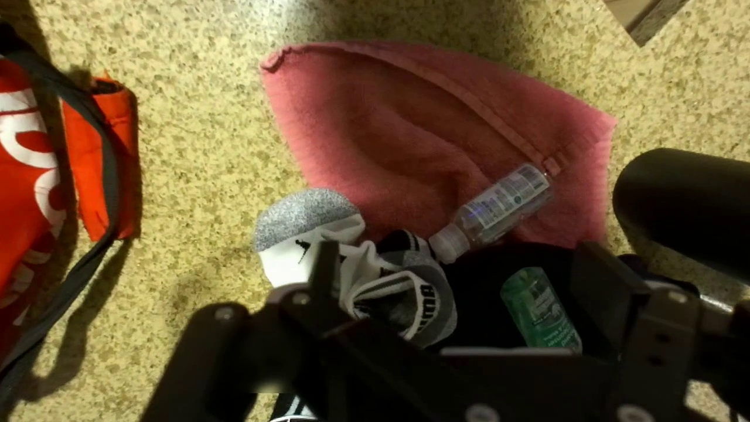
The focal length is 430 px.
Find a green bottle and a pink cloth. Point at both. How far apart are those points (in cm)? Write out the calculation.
Green bottle: at (527, 293), depth ≈ 31.7 cm
Pink cloth: at (412, 121), depth ≈ 31.7 cm
Gap across the image ≈ 15.3 cm
Depth gap = 31.7 - 31.7 = 0.0 cm
Distance = √(gap across the image² + depth gap²) = √(15.3² + 0.0²) = 15.3 cm
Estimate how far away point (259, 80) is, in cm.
30.3
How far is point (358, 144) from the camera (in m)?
0.317
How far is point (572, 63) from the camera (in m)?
0.326
